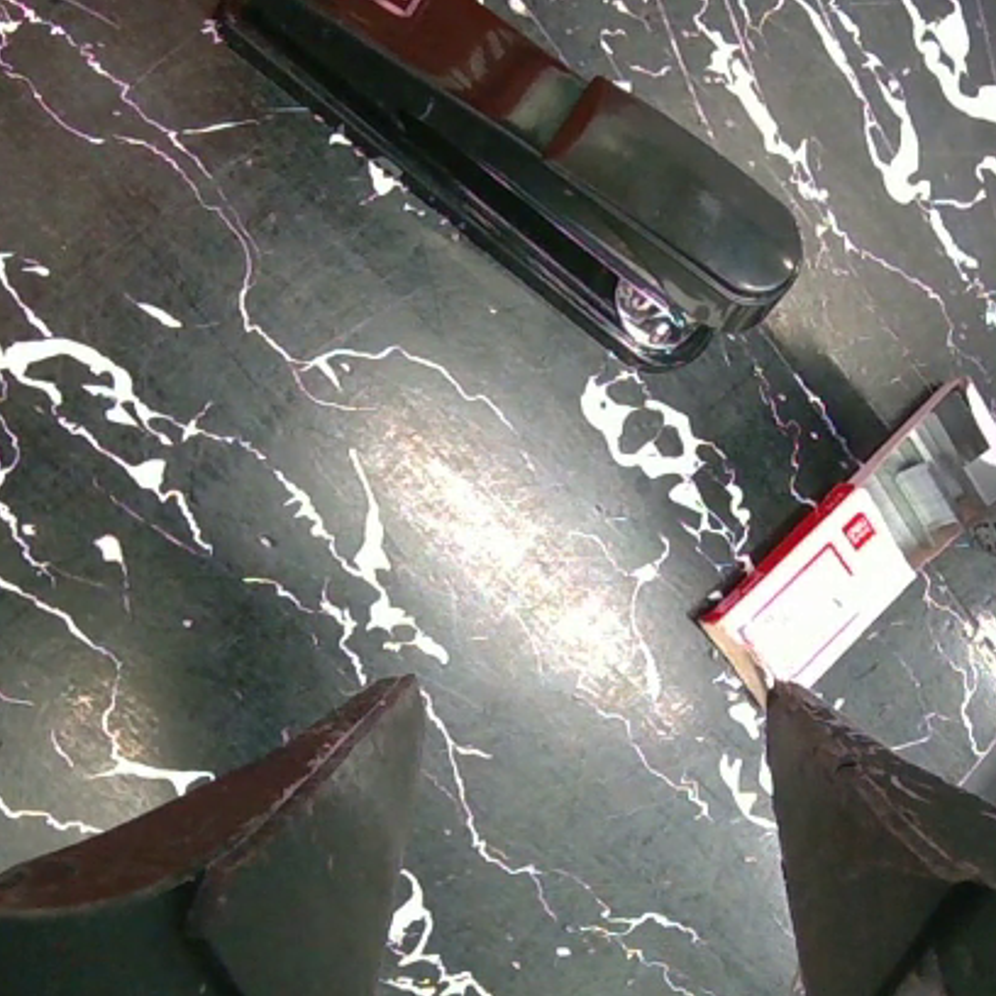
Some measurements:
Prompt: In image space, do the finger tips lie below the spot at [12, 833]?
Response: No.

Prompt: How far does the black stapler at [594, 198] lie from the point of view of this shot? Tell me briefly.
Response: 21.2 cm or so.

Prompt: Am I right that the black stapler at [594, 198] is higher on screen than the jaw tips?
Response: Yes.

